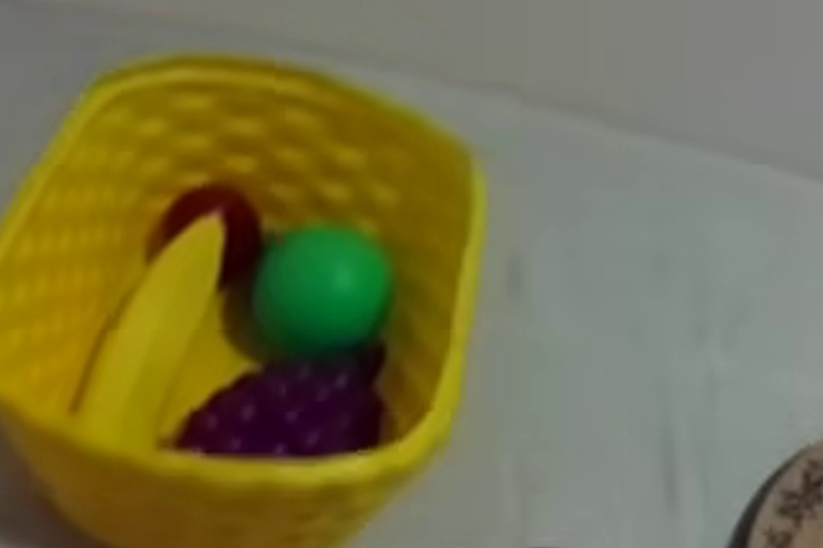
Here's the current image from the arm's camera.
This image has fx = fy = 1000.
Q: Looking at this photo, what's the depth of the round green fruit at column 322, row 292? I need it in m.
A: Roughly 0.437 m from the viewpoint.
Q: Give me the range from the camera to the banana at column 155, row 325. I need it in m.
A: Maybe 0.423 m.
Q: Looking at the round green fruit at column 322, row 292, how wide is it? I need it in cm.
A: 6.2 cm, roughly.
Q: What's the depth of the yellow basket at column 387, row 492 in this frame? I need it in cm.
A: The depth is 34.9 cm.
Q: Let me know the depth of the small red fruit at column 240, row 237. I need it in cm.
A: 47.5 cm from the camera.
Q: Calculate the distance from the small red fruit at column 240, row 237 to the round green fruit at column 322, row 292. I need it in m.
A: Approximately 0.067 m.
